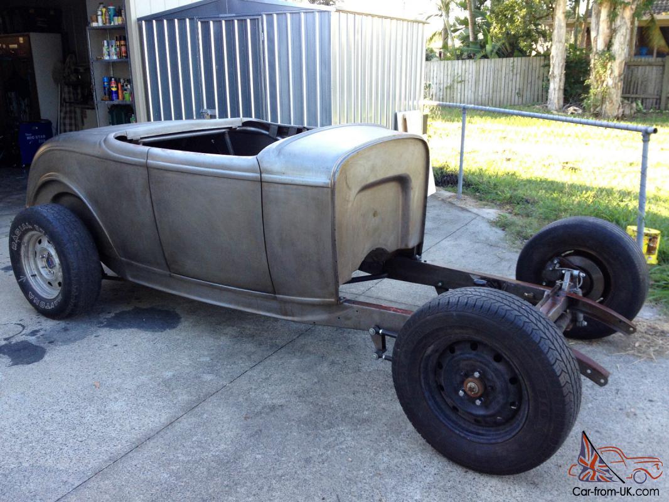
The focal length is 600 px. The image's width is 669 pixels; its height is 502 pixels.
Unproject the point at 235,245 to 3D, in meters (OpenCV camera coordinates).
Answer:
(-0.59, -0.03, 3.58)

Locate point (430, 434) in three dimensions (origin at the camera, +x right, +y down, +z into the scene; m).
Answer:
(0.45, 0.86, 2.81)

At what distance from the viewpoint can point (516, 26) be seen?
24.1 meters

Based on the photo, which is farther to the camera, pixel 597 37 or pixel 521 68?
pixel 521 68

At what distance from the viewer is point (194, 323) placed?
4375 mm

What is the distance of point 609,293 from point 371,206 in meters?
1.66

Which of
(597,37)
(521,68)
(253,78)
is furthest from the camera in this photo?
(521,68)

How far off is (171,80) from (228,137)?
3.64 m

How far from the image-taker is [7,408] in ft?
10.7

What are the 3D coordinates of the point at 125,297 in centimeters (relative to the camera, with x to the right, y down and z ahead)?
(-170, 38, 488)

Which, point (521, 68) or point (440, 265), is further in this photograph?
point (521, 68)

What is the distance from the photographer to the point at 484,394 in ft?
8.89

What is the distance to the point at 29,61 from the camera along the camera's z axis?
38.6ft

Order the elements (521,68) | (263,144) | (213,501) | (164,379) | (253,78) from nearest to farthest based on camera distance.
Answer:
(213,501) → (164,379) → (263,144) → (253,78) → (521,68)

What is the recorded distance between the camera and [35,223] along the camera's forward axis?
421 centimetres

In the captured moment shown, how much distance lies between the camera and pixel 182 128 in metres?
4.55

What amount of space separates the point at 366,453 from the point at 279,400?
0.68 meters

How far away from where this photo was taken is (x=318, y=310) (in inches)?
138

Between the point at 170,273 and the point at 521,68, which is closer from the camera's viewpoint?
the point at 170,273

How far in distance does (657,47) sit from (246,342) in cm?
2308

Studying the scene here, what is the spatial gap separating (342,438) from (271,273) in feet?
3.38

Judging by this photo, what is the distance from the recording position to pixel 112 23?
336 inches

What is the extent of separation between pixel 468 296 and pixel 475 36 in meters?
27.5
